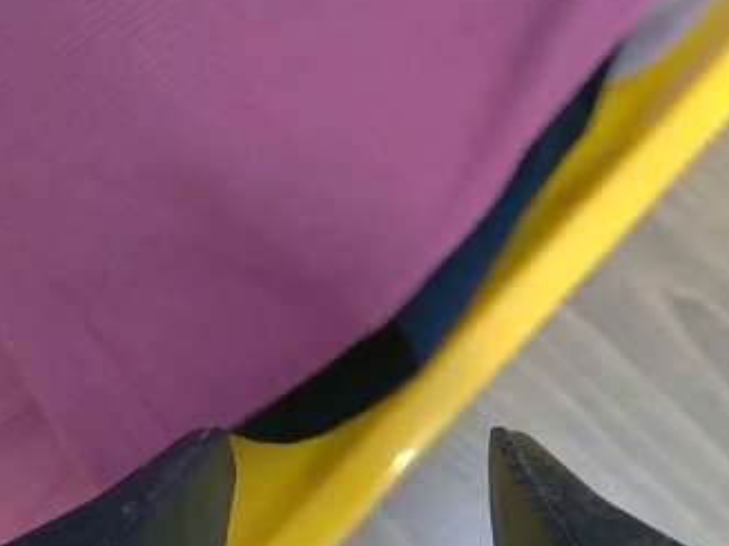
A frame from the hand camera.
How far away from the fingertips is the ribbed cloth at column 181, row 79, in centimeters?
The ribbed cloth at column 181, row 79 is 8.0 cm away.
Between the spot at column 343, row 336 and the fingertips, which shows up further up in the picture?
The spot at column 343, row 336 is further up in the picture.
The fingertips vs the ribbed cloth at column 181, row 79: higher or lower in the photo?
The fingertips are lower in the photo.
